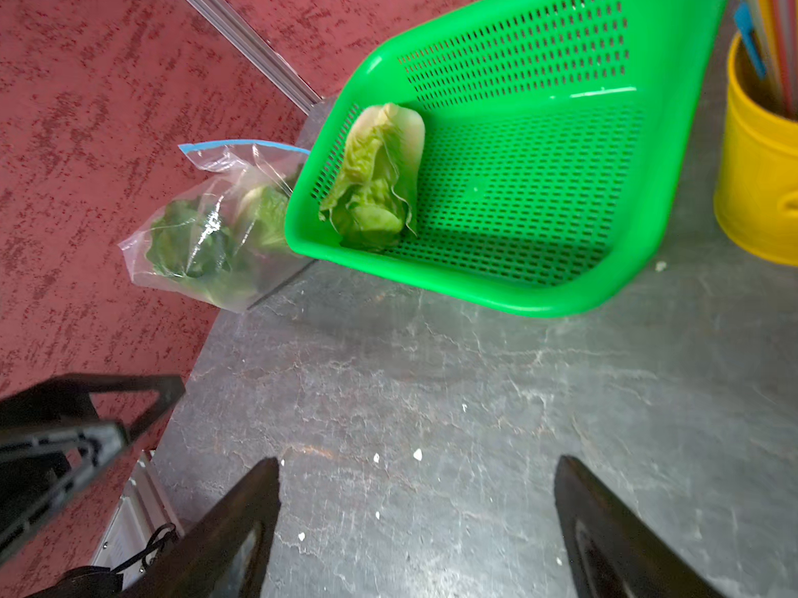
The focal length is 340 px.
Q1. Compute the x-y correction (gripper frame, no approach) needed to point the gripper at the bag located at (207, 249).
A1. Move 9.7 inches left and 2.4 inches down.

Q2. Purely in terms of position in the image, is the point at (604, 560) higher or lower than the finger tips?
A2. In the image, the point at (604, 560) appears lower than the finger tips.

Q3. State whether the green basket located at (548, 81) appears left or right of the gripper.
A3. Easy: right.

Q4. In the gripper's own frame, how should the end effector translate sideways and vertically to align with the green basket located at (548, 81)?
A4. Go 5.3 inches right and 4.1 inches up.

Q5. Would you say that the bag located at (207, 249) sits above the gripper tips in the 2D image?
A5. Yes.

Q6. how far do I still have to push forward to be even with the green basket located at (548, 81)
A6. That'd be 13.0 inches.

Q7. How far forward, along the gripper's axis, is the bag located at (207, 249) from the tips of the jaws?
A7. 12.6 inches or so.

